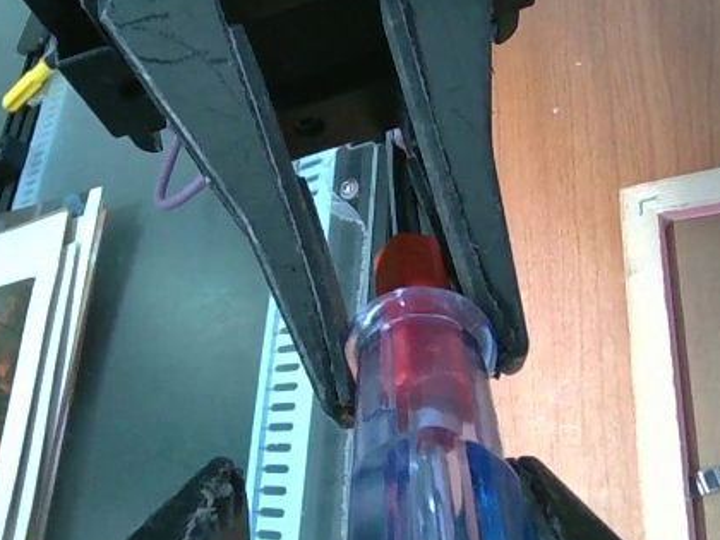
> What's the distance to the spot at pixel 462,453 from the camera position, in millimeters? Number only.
79
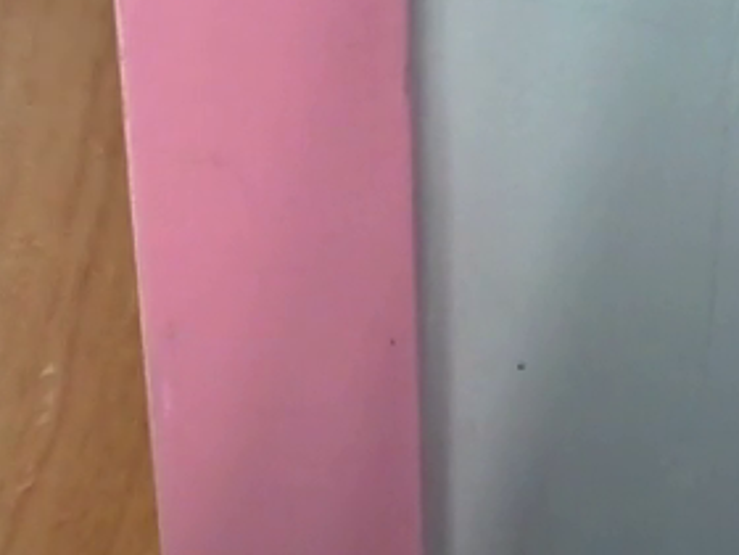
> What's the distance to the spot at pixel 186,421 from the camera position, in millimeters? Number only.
85
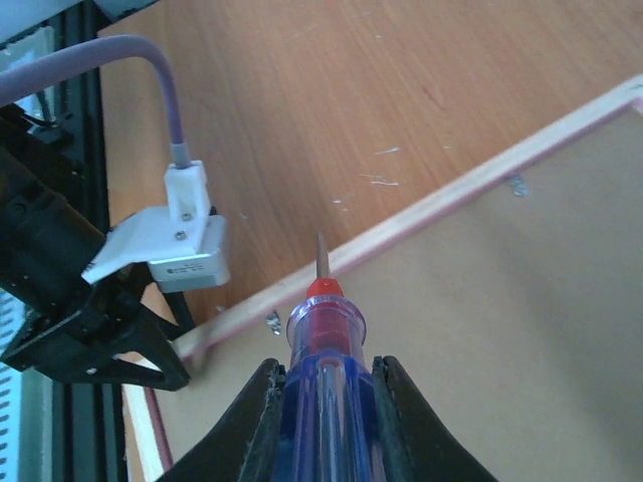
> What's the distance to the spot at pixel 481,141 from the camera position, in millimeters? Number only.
306
